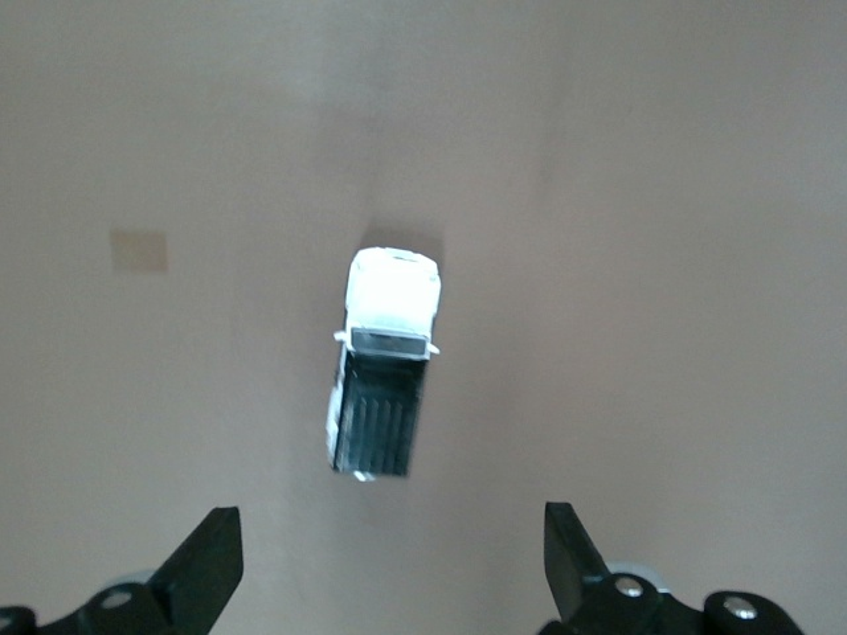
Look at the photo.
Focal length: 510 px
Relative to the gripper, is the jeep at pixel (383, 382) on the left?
yep
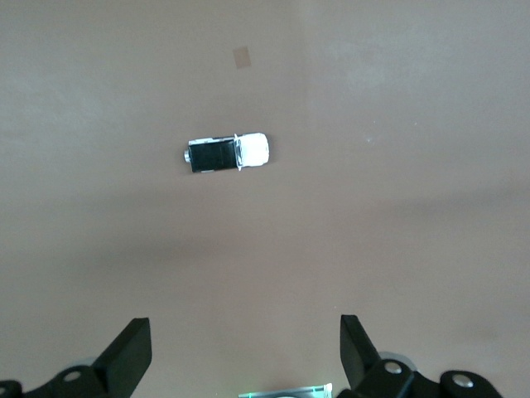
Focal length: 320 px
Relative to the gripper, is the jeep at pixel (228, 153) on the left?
yep
